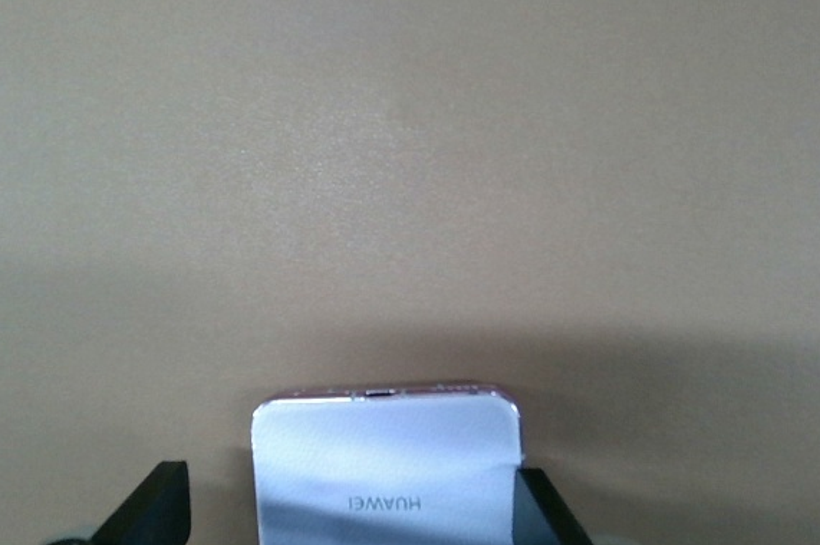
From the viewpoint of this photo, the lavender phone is 15.0 centimeters away.
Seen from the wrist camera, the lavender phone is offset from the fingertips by 0.8 centimeters right.
